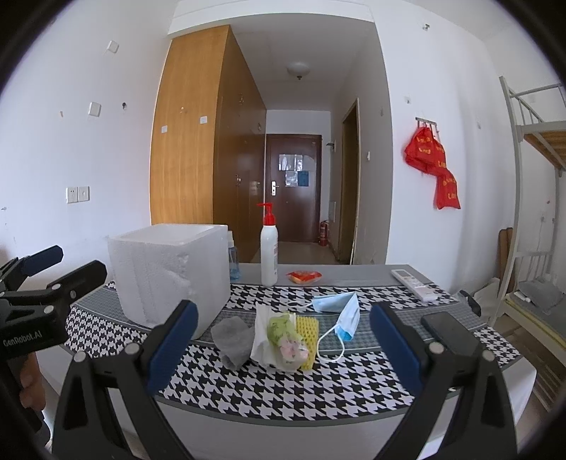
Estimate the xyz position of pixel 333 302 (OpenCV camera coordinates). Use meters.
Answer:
(0.095, 0.118, 0.396)

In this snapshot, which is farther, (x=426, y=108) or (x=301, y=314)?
(x=426, y=108)

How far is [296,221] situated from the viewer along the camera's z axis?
4.039 meters

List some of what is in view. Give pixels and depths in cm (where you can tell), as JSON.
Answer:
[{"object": "yellow foam net", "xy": [307, 336]}, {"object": "remote", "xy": [412, 280], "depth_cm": 49.8}, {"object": "red packet", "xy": [304, 276], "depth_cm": 53.6}, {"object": "white pump bottle", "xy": [269, 249], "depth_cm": 50.4}, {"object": "grey cloth", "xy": [232, 338], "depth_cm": 29.4}, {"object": "black phone", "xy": [449, 331], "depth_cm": 27.8}]

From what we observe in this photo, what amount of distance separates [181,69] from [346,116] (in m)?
2.047

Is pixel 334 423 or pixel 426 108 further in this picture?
pixel 426 108

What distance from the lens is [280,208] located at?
400.0cm

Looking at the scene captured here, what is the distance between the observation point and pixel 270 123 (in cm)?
365.6

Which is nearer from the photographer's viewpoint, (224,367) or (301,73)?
(224,367)

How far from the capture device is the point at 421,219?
1.341 meters

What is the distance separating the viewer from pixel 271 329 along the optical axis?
0.916 feet

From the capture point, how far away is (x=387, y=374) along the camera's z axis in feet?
0.764

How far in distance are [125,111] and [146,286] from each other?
1515mm

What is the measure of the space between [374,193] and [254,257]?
202.4cm

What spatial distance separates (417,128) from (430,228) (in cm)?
74.7

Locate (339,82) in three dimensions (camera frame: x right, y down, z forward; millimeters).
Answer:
(772, -2177, 2321)

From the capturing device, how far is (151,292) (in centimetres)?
29.0

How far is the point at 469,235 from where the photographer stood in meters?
1.332
